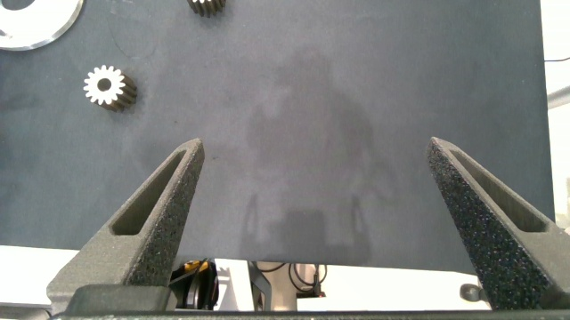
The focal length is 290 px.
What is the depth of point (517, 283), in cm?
7.4
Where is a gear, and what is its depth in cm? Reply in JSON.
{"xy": [109, 88], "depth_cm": 30.5}
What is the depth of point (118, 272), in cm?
6.6
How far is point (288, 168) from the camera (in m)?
0.306
